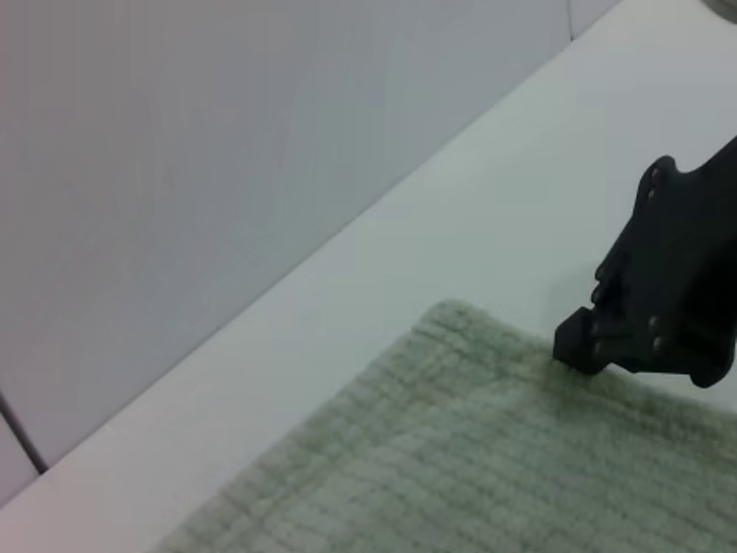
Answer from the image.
(1) Please report the distance between the lens and pixel <285, 293>. I need it in mm. Format: JSON
Solution: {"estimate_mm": 504}
(2) Please report the distance between the lens and pixel <290, 221>. I need it in mm. Format: JSON
Solution: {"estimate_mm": 505}
(3) Which lies at a shorter distance from the camera: pixel <300, 295> or pixel <689, 68>? Format: JSON
Solution: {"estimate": "pixel <300, 295>"}
(4) Give me the range from the camera to pixel <389, 394>. I need it in mm. Format: JSON
Solution: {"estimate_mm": 416}
(5) Kindly provide the distance between pixel <290, 221> and pixel <576, 380>. I need it in mm. Format: JSON
Solution: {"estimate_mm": 170}
(6) how far apart pixel <300, 295> and pixel <375, 517>
I need it in mm. Format: JSON
Solution: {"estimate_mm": 152}
(7) Find the depth of pixel <375, 517>. I need it in mm. Format: JSON
Solution: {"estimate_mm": 373}
(8) For this image, is pixel <576, 380> less than 300 millimetres away from the camera? Format: JSON
Solution: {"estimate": false}
